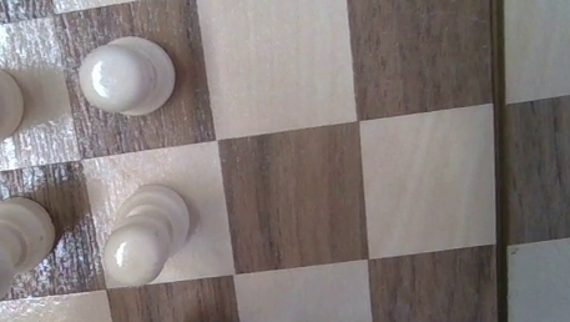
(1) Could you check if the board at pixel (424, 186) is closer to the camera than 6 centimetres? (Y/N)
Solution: N.
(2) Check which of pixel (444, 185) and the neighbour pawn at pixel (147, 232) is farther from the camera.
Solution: pixel (444, 185)
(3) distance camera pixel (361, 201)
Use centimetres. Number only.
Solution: 12.0
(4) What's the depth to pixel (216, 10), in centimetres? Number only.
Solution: 11.0
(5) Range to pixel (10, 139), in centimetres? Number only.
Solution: 11.0
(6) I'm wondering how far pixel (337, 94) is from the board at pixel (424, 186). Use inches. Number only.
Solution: 1.1
